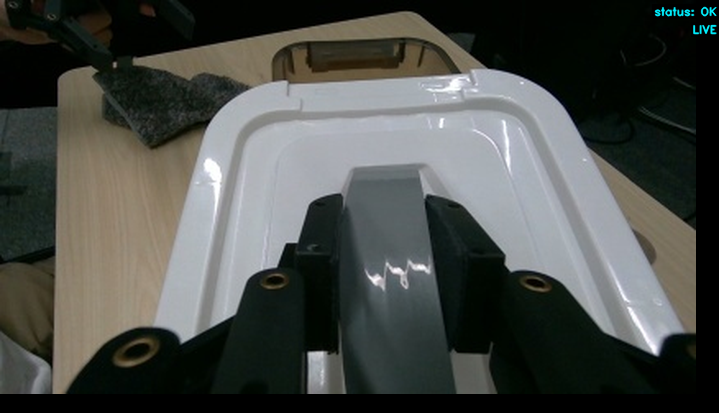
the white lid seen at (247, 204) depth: 13 cm.
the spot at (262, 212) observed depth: 13 cm.
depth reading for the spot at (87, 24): 32 cm.
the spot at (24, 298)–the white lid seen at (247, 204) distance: 40 cm.
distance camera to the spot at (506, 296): 7 cm.
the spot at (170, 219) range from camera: 36 cm.
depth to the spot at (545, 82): 159 cm.
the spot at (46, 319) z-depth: 37 cm.
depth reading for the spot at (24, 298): 37 cm.
